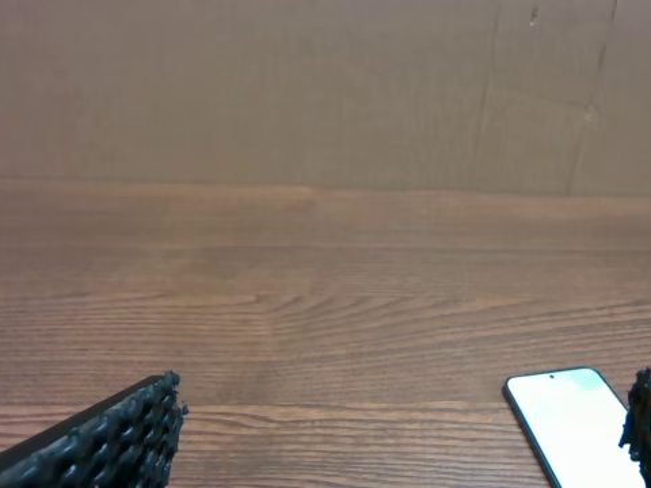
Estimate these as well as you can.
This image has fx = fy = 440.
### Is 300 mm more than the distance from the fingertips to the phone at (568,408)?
Yes

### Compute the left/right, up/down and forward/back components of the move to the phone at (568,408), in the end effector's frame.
Right by 122 mm; down by 160 mm; forward by 149 mm

